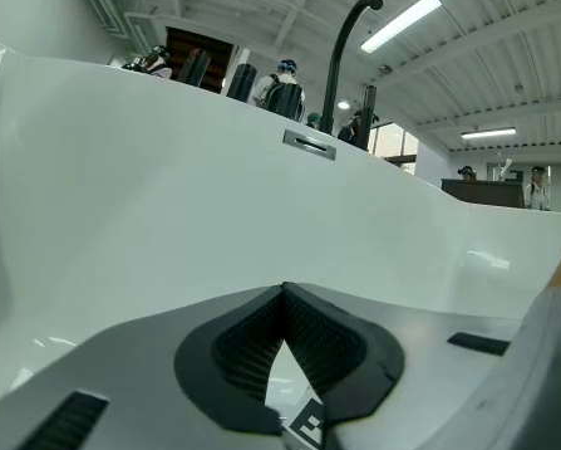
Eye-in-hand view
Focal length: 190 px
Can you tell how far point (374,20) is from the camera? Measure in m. 1.344 m
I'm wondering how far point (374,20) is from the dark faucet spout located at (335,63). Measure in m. 2.579 m
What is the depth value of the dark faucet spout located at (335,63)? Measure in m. 0.329 m
